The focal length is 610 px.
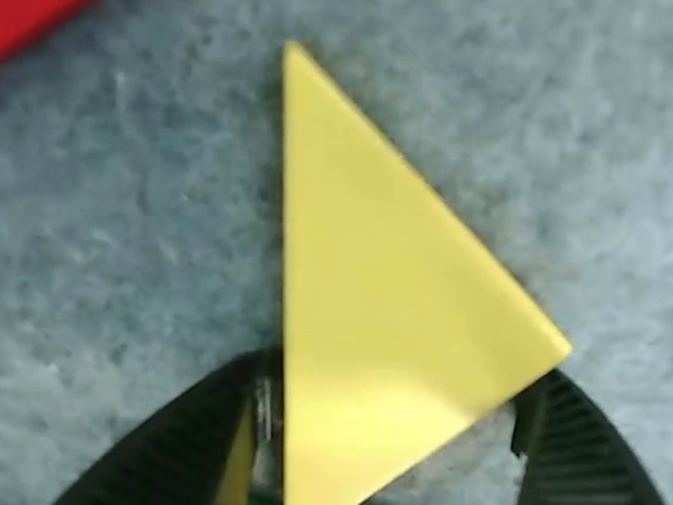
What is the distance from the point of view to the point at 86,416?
123 millimetres

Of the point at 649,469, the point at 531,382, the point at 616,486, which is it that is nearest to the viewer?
the point at 616,486

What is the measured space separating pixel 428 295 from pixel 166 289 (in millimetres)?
47

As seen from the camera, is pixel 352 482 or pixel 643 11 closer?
pixel 643 11

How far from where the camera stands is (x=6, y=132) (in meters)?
0.100

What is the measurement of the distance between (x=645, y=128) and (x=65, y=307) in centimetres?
10.5

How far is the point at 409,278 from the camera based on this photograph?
0.100 m

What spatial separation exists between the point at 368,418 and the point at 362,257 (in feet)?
0.102

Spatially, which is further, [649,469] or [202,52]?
[649,469]

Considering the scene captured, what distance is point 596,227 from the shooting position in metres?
0.105

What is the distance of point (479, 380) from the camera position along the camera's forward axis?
0.351 ft

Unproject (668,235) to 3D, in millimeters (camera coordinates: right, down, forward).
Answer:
(57, -3, 106)

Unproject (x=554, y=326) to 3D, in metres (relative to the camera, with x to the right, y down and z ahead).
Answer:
(0.037, 0.013, 0.106)

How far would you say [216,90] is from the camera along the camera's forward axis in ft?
0.317

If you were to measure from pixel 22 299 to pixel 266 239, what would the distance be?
4.7 cm

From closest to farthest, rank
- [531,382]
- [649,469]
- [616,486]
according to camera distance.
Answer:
[616,486], [531,382], [649,469]

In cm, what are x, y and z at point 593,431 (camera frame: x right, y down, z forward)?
(4.0, 2.8, 9.6)

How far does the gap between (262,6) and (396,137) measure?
0.095 ft

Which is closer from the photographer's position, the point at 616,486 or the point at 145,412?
the point at 616,486

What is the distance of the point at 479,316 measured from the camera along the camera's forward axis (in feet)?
0.337

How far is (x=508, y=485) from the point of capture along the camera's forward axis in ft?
0.427

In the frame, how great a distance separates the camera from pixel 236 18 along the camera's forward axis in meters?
0.092
